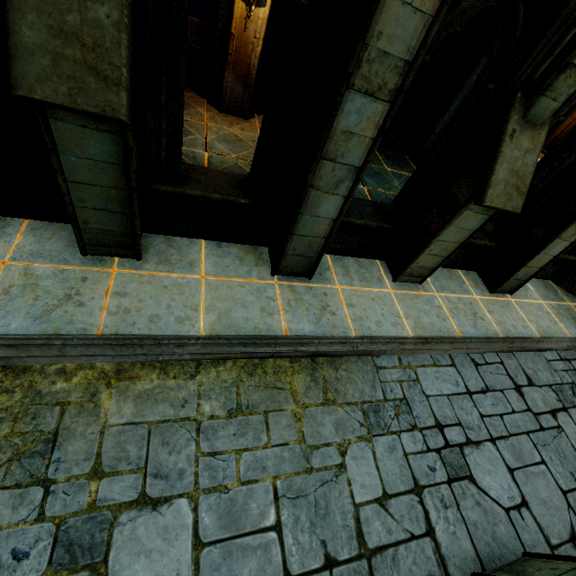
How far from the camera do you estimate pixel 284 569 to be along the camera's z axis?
9.12 feet

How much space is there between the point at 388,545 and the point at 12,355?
4.53 metres

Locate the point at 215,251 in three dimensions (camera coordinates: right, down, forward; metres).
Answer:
(-1.14, -0.57, 4.54)

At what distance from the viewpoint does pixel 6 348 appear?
3.04 meters

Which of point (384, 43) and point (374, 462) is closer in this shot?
point (384, 43)

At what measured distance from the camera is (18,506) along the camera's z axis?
8.11 feet

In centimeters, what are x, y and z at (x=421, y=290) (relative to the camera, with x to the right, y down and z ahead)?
(262, 4, 564)

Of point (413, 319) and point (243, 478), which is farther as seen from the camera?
point (413, 319)

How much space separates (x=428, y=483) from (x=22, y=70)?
19.1ft

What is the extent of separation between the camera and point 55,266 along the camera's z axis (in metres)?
3.55

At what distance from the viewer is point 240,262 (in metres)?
4.57

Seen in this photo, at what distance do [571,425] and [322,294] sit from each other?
5095mm

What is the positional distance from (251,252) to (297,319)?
139cm

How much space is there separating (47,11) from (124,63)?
0.53 m

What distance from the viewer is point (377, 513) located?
10.9 feet

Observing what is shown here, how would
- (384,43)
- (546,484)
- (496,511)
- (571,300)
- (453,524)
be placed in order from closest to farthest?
(384,43) → (453,524) → (496,511) → (546,484) → (571,300)

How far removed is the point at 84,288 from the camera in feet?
11.5

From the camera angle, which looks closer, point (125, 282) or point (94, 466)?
point (94, 466)

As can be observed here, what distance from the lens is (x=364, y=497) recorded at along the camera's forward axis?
338 centimetres

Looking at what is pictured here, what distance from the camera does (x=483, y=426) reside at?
178 inches

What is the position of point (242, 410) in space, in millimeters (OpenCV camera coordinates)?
(-555, 1501, 3520)

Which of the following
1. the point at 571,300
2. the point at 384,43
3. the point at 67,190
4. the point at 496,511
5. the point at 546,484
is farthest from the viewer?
the point at 571,300

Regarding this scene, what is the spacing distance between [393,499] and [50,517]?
3508 mm
